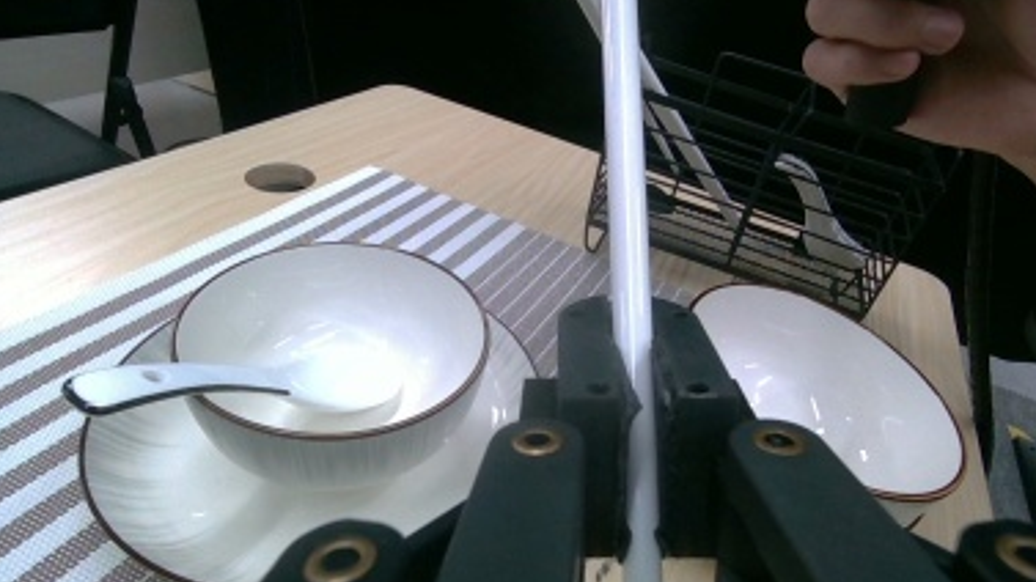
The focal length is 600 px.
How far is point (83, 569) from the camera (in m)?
0.213
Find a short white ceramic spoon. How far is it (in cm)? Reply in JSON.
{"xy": [333, 385], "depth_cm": 24.6}
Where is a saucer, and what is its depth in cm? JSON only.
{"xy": [196, 517], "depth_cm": 22.6}
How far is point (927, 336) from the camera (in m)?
0.454
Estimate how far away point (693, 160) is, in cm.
42.2
